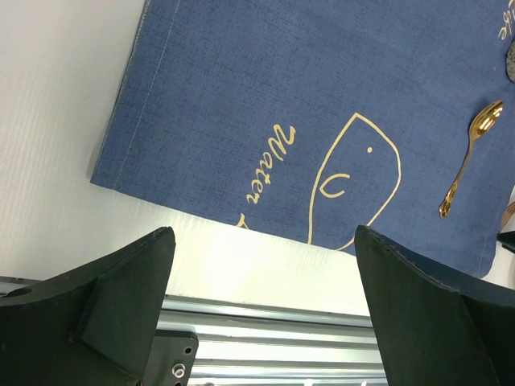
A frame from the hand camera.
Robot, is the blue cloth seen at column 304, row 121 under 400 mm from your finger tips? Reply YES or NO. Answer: YES
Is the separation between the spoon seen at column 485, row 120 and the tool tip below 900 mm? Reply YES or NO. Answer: YES
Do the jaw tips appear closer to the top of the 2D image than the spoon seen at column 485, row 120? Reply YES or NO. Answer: NO
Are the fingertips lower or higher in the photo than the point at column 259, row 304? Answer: higher
